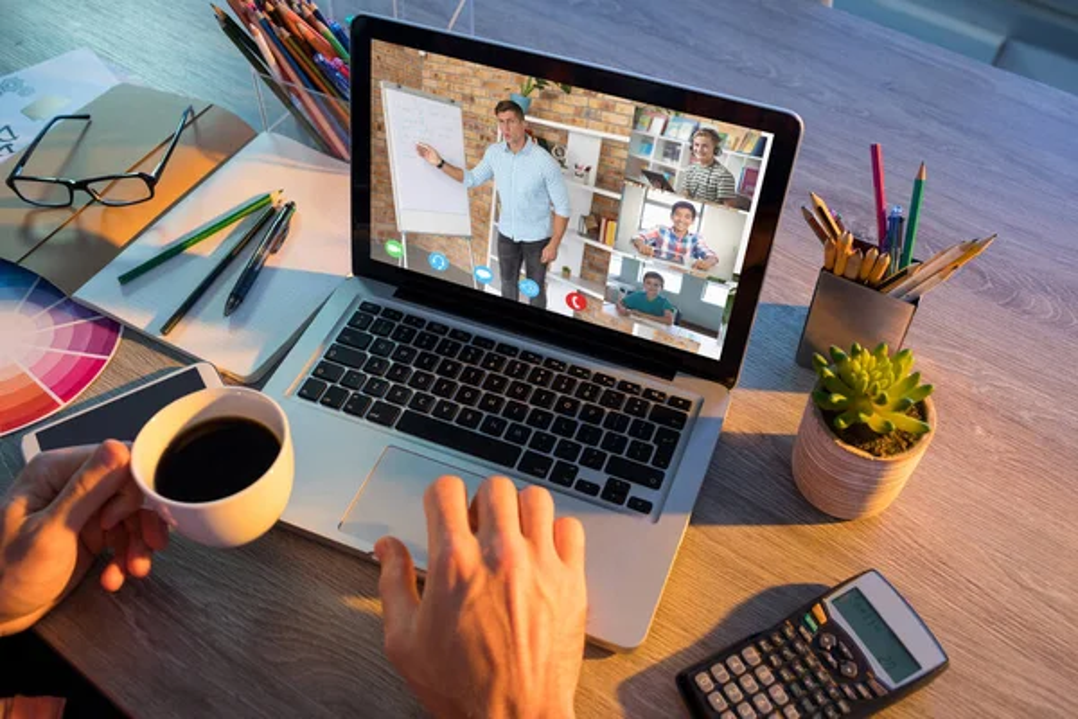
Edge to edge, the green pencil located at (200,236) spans 0.008 meters.
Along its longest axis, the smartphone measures 0.142 meters.
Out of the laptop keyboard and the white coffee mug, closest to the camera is the white coffee mug.
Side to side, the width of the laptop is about 0.305 meters.
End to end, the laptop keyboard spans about 0.246 meters.
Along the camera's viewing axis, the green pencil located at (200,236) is 1.075 meters out.
